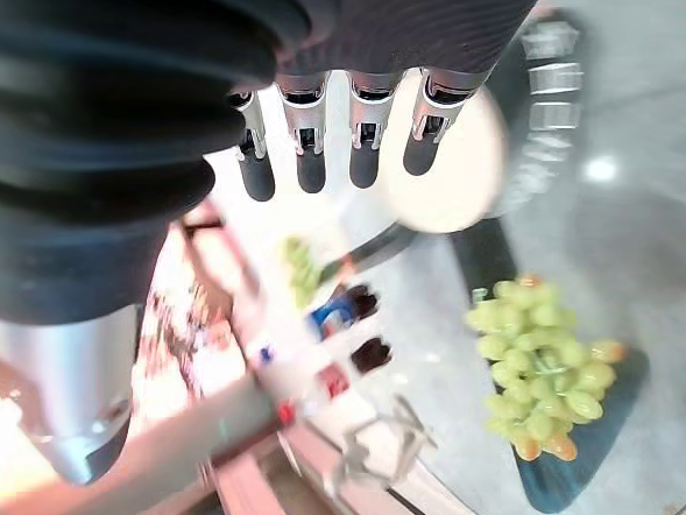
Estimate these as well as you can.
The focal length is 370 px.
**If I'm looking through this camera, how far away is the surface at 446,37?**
about 74 millimeters

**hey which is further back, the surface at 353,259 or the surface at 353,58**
the surface at 353,259

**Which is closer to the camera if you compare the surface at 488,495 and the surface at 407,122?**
the surface at 407,122

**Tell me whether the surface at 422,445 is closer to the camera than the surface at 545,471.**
no

